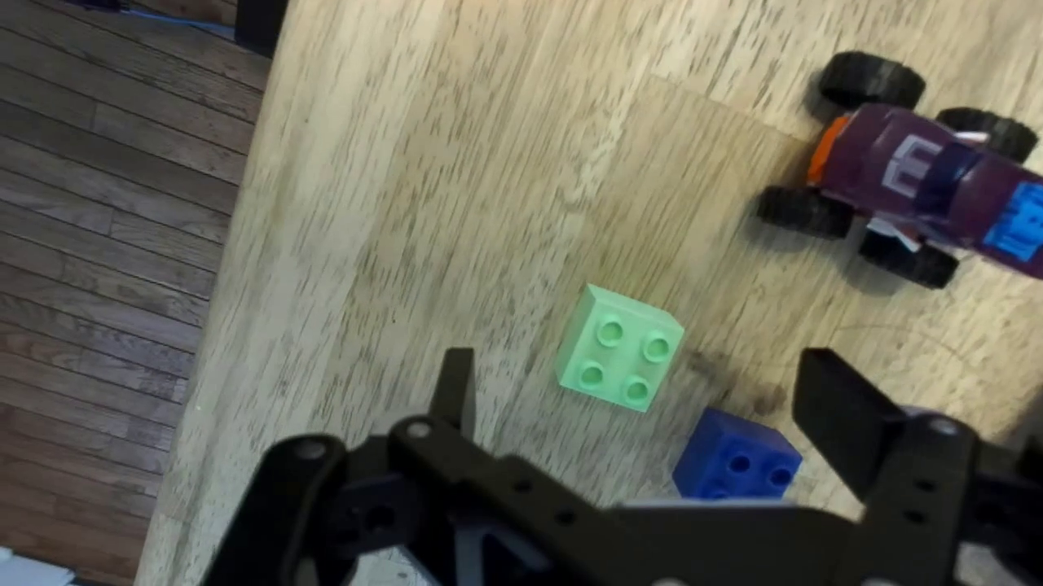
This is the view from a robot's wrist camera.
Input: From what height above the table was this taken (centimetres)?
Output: About 19.6 centimeters.
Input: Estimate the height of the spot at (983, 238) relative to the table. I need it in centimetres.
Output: About 4.4 centimeters.
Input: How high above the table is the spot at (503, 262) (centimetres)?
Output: About 0.0 centimeters.
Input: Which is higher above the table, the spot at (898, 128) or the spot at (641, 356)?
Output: The spot at (898, 128).
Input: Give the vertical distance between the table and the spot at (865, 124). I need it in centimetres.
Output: About 3.7 centimeters.
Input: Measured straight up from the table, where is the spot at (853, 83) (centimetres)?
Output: About 2.1 centimeters.
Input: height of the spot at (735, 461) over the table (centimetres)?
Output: About 2.0 centimeters.
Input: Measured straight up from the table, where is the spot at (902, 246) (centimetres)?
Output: About 2.5 centimeters.
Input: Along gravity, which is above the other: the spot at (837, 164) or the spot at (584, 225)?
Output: The spot at (837, 164).
